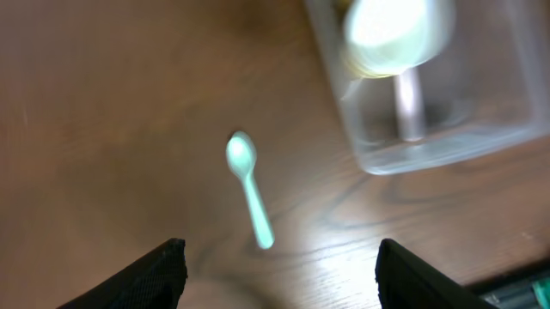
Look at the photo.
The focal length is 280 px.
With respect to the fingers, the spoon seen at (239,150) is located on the left.
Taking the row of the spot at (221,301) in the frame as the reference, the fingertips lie above it.
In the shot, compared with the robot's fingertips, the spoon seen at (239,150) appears higher.
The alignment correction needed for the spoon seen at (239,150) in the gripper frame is 5.1 centimetres left and 9.1 centimetres down.
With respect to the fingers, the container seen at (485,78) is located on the right.
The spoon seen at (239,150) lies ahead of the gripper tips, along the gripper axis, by 27.6 centimetres.
